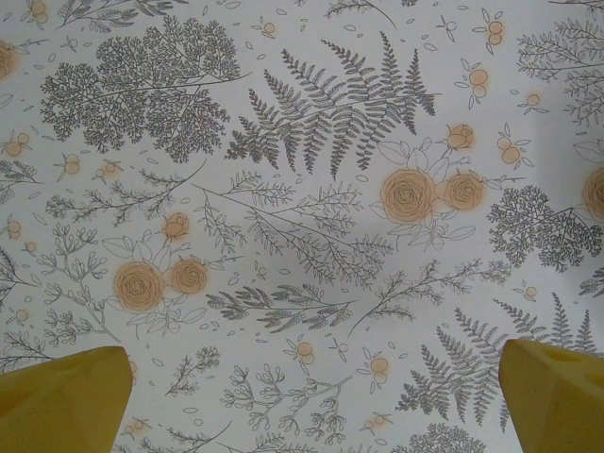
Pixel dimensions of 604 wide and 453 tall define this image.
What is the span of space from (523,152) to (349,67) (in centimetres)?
14.1

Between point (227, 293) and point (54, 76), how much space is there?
8.35 inches

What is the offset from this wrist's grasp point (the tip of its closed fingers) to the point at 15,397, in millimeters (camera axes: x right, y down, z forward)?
(-60, 0, -20)

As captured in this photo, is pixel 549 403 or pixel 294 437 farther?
pixel 294 437

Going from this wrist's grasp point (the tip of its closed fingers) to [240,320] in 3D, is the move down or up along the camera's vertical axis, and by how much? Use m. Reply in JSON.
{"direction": "down", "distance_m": 0.037}

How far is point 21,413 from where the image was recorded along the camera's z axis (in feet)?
0.210

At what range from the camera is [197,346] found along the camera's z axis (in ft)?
0.931

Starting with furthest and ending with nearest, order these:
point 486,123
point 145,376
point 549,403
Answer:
point 145,376
point 486,123
point 549,403

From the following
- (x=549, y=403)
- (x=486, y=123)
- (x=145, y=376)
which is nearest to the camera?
(x=549, y=403)

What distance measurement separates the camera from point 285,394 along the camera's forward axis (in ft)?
0.928

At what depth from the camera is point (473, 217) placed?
0.270 meters

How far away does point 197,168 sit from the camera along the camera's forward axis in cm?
27.6

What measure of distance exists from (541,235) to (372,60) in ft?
0.586

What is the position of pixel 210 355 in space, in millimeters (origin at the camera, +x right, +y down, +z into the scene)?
(-73, 99, 284)

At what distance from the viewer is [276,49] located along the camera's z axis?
270 millimetres

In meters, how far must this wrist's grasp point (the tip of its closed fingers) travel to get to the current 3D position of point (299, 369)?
0.202

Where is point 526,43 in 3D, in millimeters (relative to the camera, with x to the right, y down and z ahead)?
(159, -132, 262)

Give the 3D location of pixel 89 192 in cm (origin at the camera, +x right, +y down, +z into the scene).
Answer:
(-16.6, -2.6, 28.1)

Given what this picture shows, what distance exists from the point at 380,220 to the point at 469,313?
9.7 cm

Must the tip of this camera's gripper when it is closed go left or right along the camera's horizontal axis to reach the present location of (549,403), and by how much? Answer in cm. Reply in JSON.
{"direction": "right", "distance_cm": 4.9}

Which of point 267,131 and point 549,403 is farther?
point 267,131

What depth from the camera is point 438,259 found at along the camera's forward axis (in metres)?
0.273

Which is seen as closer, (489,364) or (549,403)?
(549,403)

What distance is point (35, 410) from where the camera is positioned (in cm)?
6.5

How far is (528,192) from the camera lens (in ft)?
0.878

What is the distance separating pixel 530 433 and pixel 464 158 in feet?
0.722

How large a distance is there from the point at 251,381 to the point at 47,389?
0.754 feet
